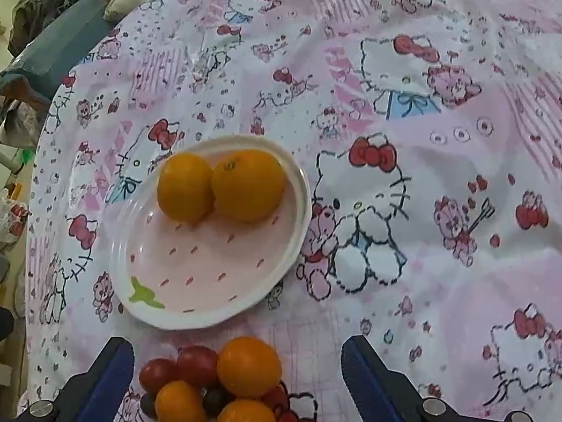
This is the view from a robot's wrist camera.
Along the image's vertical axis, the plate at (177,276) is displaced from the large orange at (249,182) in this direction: down.
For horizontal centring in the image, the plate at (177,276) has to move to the right.
